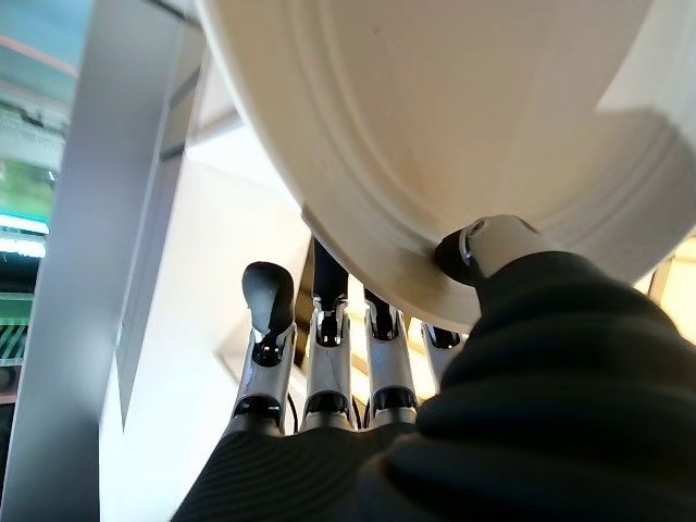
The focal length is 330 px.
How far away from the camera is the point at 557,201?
0.139m

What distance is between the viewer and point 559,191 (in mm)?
139
